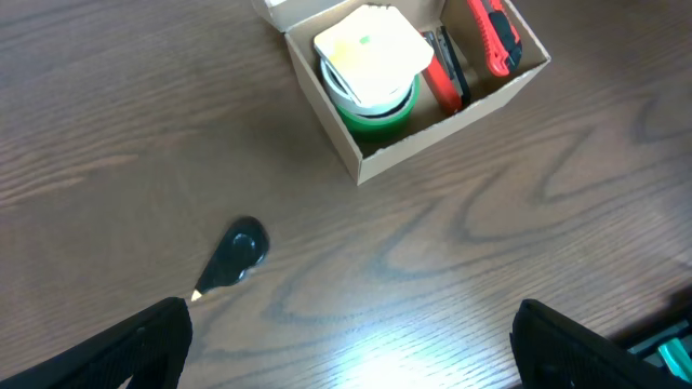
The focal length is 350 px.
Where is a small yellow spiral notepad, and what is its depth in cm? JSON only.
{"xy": [375, 52], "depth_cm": 30.4}
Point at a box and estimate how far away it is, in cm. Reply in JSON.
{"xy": [301, 17], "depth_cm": 30.8}
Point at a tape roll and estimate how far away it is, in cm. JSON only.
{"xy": [342, 101], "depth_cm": 31.3}
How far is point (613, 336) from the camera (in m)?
0.348
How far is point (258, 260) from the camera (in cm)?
35.8
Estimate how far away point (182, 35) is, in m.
0.416
